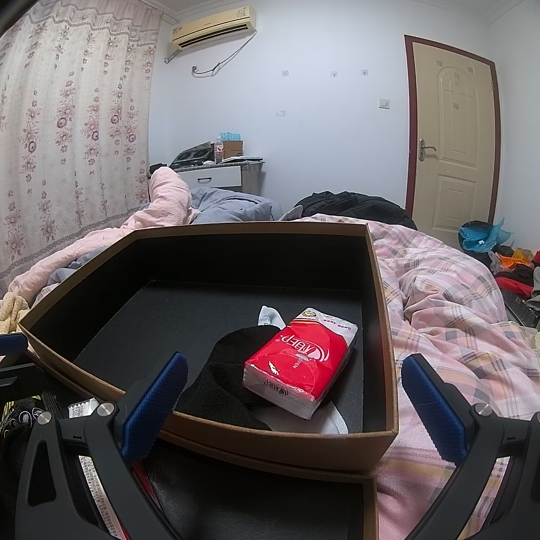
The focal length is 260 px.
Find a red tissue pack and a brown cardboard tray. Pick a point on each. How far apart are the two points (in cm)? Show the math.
Red tissue pack: at (300, 367), depth ≈ 16.2 cm
Brown cardboard tray: at (381, 299), depth ≈ 15.7 cm
Gap across the image ≈ 6.8 cm
Depth gap = 16.2 - 15.7 = 0.5 cm
Total distance = sqrt(gap across the image^2 + depth gap^2) = sqrt(6.8^2 + 0.5^2) = 6.8 cm
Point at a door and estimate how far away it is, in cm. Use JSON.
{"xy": [452, 137], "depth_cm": 147.8}
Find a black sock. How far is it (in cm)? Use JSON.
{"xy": [227, 391], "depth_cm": 17.1}
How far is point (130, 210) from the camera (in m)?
1.507
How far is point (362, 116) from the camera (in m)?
1.574
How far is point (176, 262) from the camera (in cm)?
32.9
